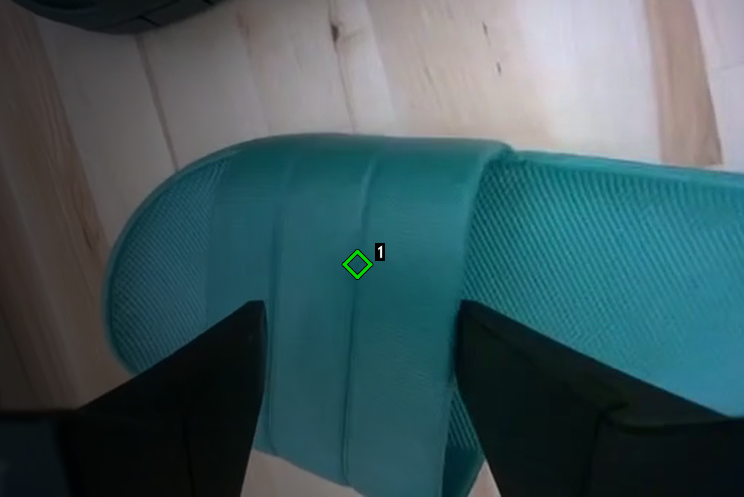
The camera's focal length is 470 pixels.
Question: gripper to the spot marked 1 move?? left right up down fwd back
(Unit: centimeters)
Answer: Left 0.1 cm, up 1.2 cm and forward 0.7 cm.

